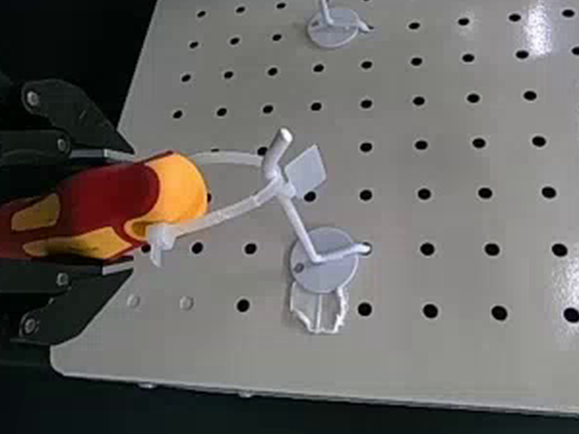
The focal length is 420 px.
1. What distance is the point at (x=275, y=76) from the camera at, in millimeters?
about 261 millimeters
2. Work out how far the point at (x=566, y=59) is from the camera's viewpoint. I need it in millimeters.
about 225 millimeters
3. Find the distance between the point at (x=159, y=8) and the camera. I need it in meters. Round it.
about 0.31 meters
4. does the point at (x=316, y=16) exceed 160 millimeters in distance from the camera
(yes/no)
yes
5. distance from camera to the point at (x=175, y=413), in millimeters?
about 203 millimeters
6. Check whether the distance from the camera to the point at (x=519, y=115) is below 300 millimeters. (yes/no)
yes
